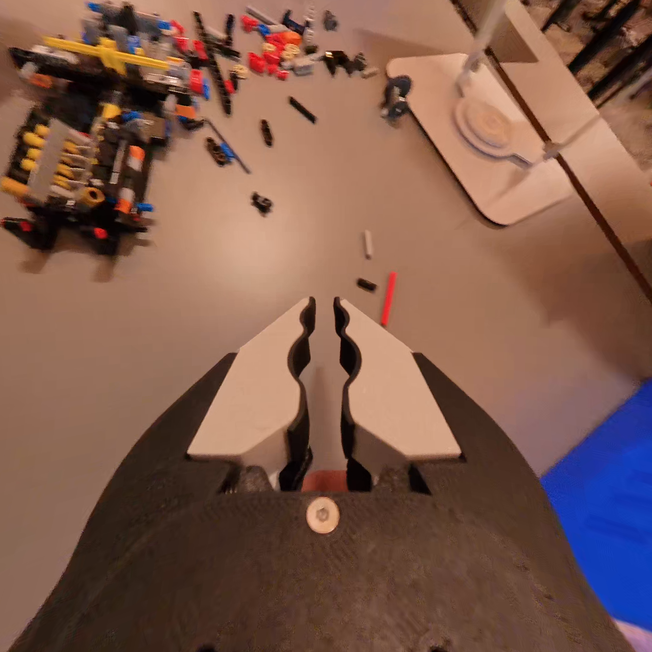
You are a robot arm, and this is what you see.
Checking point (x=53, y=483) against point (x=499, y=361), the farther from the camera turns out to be point (x=499, y=361).
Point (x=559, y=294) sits 27.5 cm from the camera.
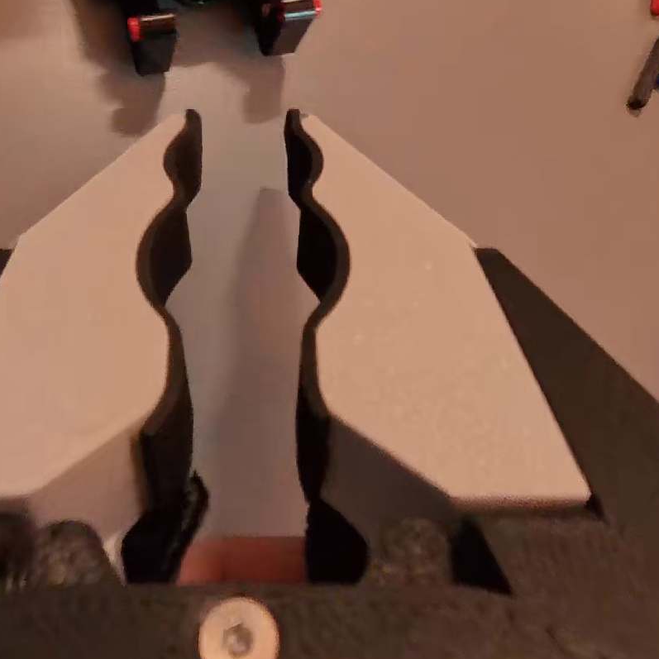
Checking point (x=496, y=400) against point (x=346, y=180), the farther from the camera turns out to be point (x=346, y=180).
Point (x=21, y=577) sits 6.6 cm from the camera.
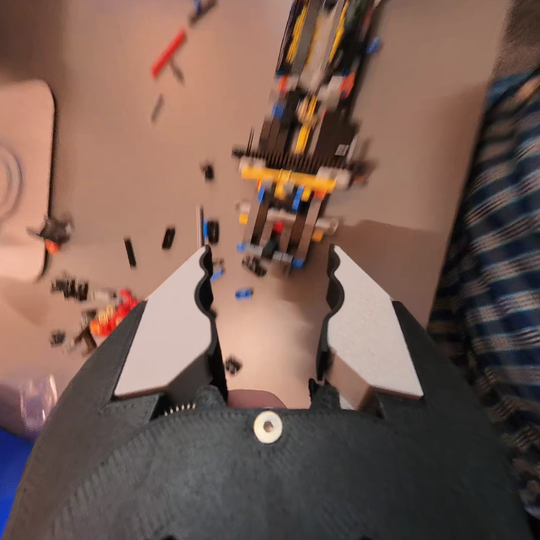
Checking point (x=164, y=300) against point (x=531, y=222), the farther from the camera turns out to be point (x=531, y=222).
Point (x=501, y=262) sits 14.2 cm from the camera.
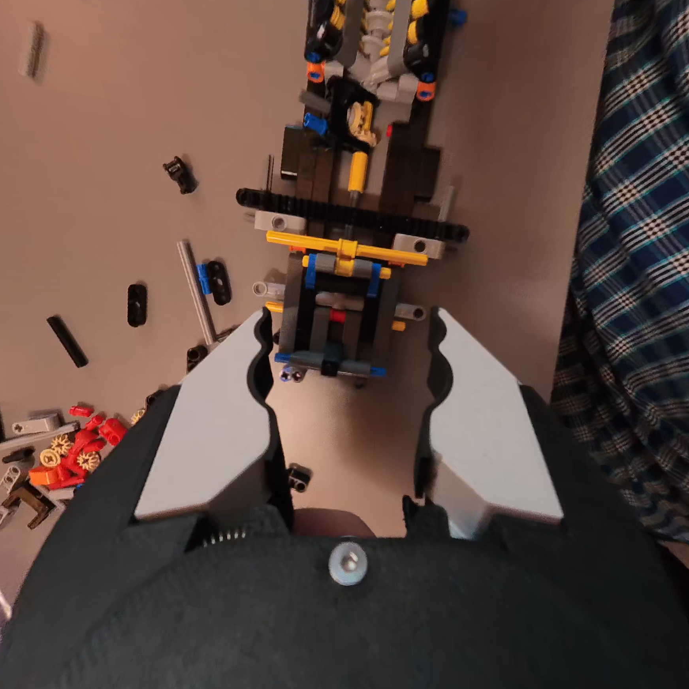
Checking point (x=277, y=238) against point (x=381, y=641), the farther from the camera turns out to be point (x=277, y=238).
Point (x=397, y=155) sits 14.7 cm from the camera.
